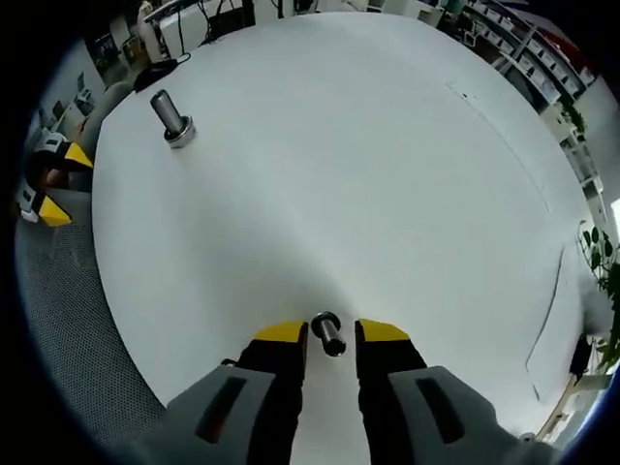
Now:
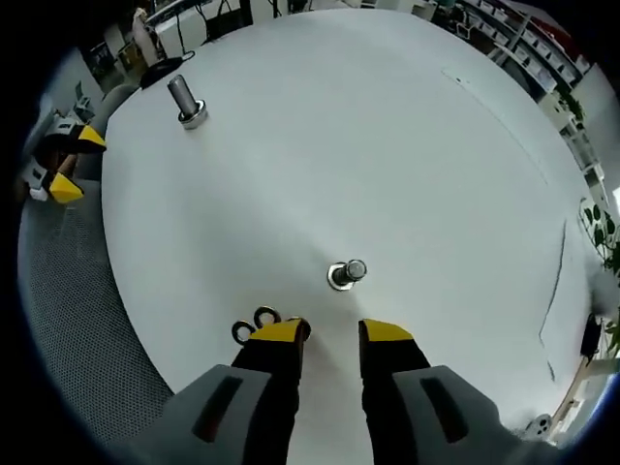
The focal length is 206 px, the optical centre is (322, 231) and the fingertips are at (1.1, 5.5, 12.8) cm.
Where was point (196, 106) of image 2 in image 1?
[182, 123]
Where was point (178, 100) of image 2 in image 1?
[163, 117]
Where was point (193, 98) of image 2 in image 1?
[179, 115]
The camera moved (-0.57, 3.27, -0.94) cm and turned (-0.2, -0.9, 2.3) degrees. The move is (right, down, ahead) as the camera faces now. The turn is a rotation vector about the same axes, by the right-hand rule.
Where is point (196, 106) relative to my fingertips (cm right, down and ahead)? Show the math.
Match in image 1: (182, 123)
Lens distortion: too large to triangulate
Depth by eye: about 16.3 cm
Right of the camera: about -13.9 cm
Down from the camera: about -13.9 cm
Offset = (right, down, depth) - fingertips = (-13.9, -13.9, 16.3) - (1.1, 5.5, 12.8) = (-15.0, -19.4, 3.5) cm
Between the fingers? no
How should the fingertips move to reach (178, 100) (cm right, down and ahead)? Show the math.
Match in image 1: (163, 117)
Lens distortion: too large to triangulate
Depth by eye: about 14.0 cm
Right of the camera: about -14.9 cm
Down from the camera: about -13.7 cm
Offset = (right, down, depth) - fingertips = (-14.9, -13.7, 14.0) - (1.1, 5.5, 12.8) = (-16.0, -19.2, 1.2) cm
Between the fingers? no
